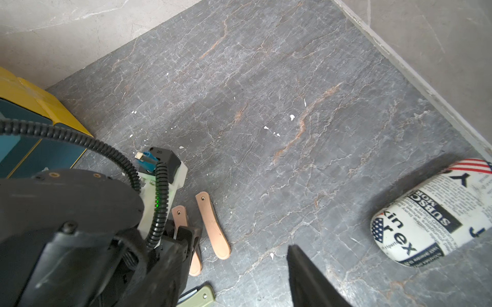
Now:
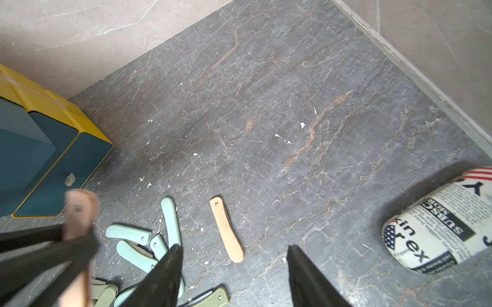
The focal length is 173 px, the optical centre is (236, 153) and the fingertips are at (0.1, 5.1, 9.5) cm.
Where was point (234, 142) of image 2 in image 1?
[222, 134]
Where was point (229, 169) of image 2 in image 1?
[216, 162]
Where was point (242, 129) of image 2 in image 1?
[230, 121]
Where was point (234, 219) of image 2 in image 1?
[221, 214]
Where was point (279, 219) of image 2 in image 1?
[267, 213]
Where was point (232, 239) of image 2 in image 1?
[218, 235]
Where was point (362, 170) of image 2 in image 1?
[352, 162]
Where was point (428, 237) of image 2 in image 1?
[416, 229]
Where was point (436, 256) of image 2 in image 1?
[424, 249]
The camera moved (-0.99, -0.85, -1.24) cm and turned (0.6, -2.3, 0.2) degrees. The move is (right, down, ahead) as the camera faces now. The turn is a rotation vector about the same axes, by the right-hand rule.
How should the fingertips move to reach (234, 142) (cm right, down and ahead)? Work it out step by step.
In image 1: (222, 134)
Lens distortion: small
With the camera's turn undone = (222, 134) rotated by (-0.6, 2.3, -0.2) degrees = (229, 136)
Disparity in y = 136 - 142 = -6 px, too small to triangulate
Estimated depth: about 33.0 cm
Right of the camera = (x - centre x) * depth / focal length = (234 - 236) * 33.0 / 173 = -0.4 cm
Down from the camera = (y - centre y) * depth / focal length = (142 - 153) * 33.0 / 173 = -2.1 cm
Offset = (right, down, depth) - fingertips = (-0.4, -2.1, 33.0) - (0.1, 5.1, 9.5) = (-0.5, -7.2, 23.5) cm
Would the fingertips close on that exact spot? no
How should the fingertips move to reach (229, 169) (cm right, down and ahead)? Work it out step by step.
In image 1: (216, 162)
Lens distortion: small
With the camera's turn undone = (216, 162) rotated by (-0.6, 2.3, -0.2) degrees = (223, 164)
Disparity in x = 223 - 229 = -6 px, too small to triangulate
Estimated depth: about 31.7 cm
Right of the camera: about -1.4 cm
Down from the camera: about 2.6 cm
Offset = (right, down, depth) - fingertips = (-1.4, 2.6, 31.7) - (0.1, 5.1, 9.5) = (-1.5, -2.5, 22.2) cm
Would the fingertips close on that exact spot? no
